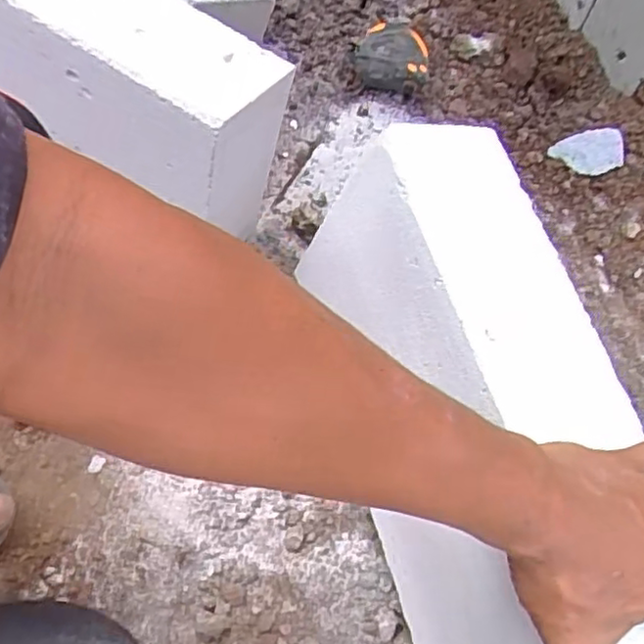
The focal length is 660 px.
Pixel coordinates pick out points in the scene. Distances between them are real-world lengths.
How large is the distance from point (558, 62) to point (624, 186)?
0.172 m

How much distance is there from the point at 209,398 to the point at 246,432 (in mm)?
19

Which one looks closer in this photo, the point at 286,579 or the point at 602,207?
the point at 286,579

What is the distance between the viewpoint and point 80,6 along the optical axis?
0.507 meters

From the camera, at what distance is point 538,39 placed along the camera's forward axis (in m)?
0.756

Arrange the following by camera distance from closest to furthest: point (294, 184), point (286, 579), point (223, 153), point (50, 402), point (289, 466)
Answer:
point (50, 402)
point (289, 466)
point (223, 153)
point (286, 579)
point (294, 184)

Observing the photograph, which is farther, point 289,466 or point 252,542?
point 252,542

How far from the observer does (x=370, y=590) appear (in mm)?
541

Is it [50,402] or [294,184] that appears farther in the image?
[294,184]

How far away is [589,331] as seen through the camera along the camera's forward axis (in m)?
0.430

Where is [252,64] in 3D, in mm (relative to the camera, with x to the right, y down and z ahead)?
(-52, -191, 493)

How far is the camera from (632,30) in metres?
0.704

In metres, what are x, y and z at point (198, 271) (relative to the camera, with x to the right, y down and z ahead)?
(-0.037, -0.015, 0.198)

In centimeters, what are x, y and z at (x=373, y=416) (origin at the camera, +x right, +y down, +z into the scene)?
(1.9, 3.5, 24.4)

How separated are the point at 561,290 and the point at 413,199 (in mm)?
114

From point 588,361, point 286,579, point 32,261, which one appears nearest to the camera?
point 32,261

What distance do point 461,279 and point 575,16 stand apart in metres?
0.510

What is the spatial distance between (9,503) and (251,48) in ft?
1.297

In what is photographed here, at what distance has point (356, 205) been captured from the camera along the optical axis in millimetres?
491

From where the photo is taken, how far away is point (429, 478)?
0.258 metres

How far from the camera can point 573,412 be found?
15.80 inches

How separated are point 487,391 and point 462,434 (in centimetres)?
11.3

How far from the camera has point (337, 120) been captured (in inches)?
28.42
